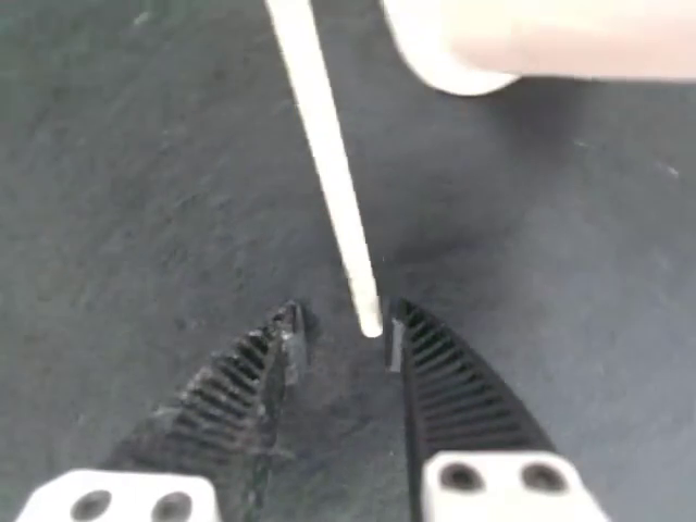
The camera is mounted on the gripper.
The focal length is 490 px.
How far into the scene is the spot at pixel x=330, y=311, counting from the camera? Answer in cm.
12.6 centimetres
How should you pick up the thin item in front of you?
Close the jaws gently across its width.
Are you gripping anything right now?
No, your jaws are open and nothing is clamped between them.
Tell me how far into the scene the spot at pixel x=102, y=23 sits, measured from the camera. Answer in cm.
9.2 centimetres
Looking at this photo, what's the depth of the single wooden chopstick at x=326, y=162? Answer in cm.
11.2 centimetres
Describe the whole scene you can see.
A thin, pale stick lies over a dark, slightly mottled surface, with its tip near your two black ribbed fingers. At the top right, a smooth pale pinkish shape and a rounded white object reach into view. The white mounts of your fingers show at the bottom edge.
